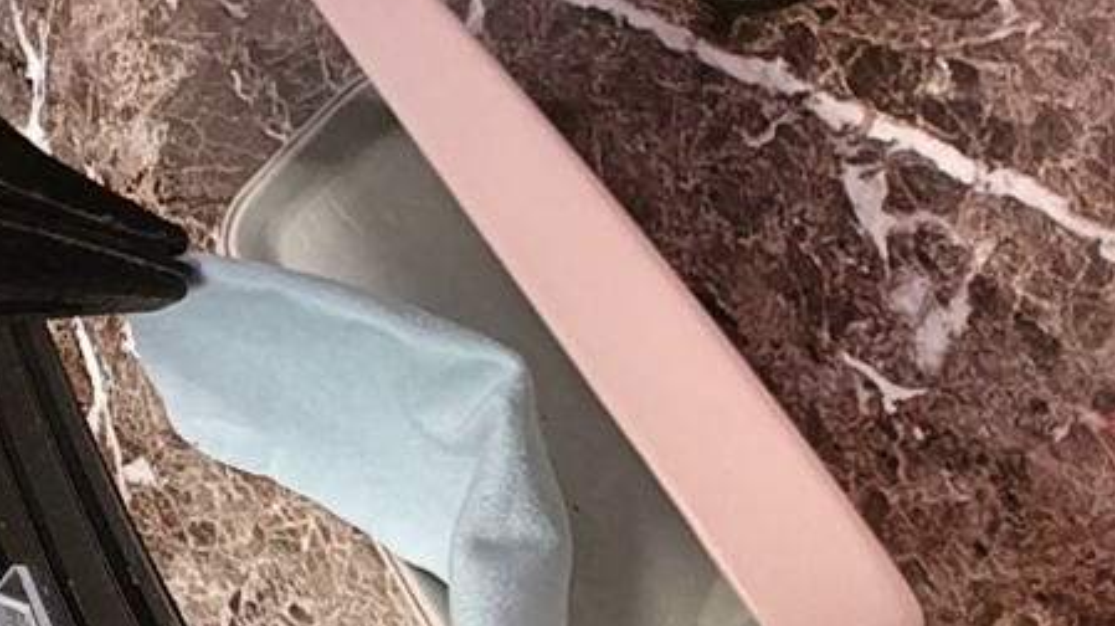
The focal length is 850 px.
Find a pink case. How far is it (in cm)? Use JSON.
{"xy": [766, 510], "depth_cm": 8.0}
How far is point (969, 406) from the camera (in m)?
0.142
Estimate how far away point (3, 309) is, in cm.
12.4
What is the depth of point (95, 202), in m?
0.121
